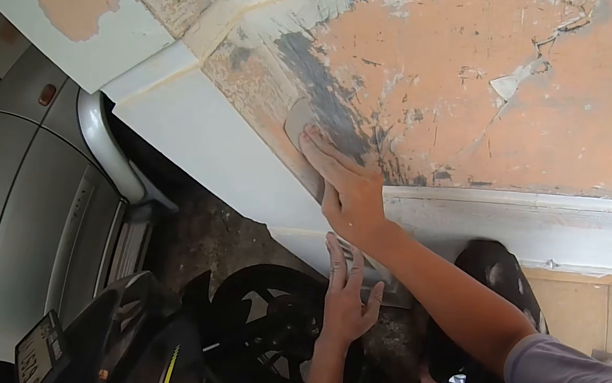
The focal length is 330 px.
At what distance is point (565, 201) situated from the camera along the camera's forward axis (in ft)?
1.123

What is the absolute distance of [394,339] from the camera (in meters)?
0.898

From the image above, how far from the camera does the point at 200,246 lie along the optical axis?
143.1cm

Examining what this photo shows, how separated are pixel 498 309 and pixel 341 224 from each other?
0.215 m

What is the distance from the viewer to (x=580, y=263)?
0.463 metres

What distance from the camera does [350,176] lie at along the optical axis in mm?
335

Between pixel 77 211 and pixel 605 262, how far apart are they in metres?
1.406

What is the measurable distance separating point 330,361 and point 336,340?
0.034 m

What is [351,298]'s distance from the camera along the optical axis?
17.98 inches

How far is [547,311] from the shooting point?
0.543 meters

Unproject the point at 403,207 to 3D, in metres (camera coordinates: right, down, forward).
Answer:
(0.154, 0.023, 0.501)

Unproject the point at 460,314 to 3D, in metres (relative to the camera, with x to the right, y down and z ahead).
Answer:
(0.182, 0.143, 0.336)

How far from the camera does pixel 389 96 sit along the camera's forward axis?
308 mm

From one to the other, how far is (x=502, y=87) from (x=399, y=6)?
118 mm

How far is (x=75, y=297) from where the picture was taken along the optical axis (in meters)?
0.800

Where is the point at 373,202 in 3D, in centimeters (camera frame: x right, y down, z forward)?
(7.2, 1.1, 34.4)

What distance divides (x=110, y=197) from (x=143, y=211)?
161mm

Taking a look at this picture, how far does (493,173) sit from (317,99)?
0.750ft
